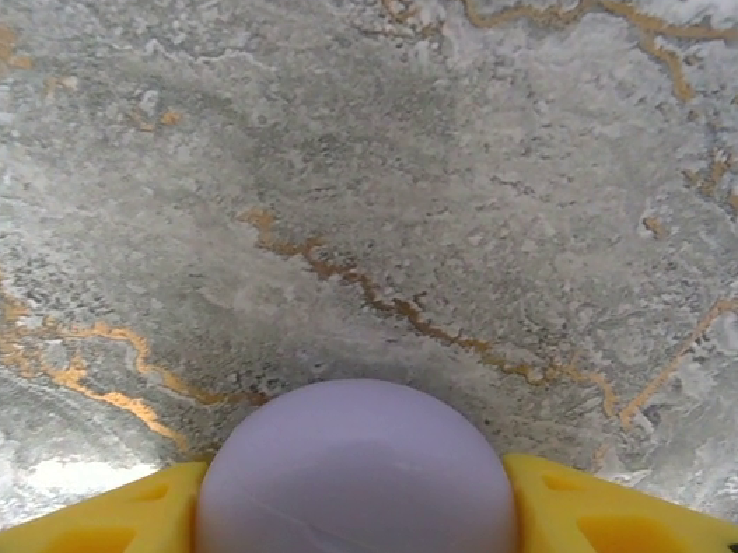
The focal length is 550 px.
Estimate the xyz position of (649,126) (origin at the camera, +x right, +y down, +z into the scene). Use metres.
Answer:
(0.043, -0.023, 0.085)

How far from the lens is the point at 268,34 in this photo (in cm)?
8.0

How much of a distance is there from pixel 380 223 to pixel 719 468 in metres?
0.077

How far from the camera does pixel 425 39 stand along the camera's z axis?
8.1cm

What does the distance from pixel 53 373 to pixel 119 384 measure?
1.2 centimetres

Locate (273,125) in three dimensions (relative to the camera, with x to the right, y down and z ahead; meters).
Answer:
(-0.015, -0.023, 0.083)

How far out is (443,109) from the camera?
8.3cm

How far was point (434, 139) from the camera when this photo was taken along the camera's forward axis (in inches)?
3.32

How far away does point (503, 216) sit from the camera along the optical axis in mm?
88

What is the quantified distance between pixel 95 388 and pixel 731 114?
4.42 inches

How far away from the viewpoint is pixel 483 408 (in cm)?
9.6

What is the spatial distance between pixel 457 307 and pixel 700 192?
4.2cm

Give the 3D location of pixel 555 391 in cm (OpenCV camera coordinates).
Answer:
(3.2, 2.0, 9.6)

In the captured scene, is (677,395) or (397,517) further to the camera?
(677,395)

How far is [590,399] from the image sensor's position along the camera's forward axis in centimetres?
9.6

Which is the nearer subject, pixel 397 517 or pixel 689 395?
pixel 397 517

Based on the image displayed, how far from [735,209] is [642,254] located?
0.052 feet

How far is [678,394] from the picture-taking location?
0.317 ft

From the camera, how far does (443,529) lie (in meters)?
0.076

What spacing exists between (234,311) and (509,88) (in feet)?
0.182
